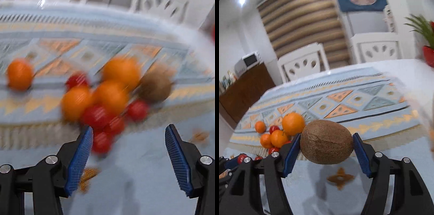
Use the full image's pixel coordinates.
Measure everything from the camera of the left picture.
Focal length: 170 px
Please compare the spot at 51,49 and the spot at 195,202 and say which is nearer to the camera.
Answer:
the spot at 195,202
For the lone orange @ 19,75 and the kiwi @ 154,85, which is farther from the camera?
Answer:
the kiwi
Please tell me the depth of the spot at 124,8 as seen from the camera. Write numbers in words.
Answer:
one thousand eighty-five millimetres
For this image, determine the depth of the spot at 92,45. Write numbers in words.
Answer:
three hundred nine millimetres
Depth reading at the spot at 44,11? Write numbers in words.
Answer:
three hundred fifty-five millimetres
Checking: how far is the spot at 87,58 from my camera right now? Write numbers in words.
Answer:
two hundred eighty-three millimetres
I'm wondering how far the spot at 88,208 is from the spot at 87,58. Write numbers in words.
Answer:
two hundred thirty-three millimetres
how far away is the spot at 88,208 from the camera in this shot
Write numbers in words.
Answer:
one hundred forty-eight millimetres
